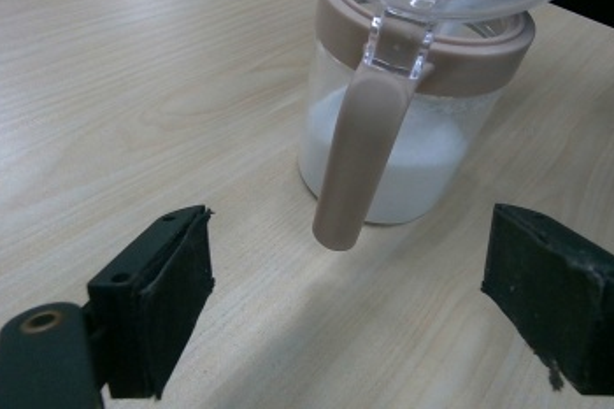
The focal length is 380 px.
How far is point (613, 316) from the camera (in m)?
0.064
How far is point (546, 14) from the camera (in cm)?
39.9
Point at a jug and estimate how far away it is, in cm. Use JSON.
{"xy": [418, 55], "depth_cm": 10.2}
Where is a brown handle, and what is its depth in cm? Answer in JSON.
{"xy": [379, 92], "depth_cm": 10.2}
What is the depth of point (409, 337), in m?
0.150
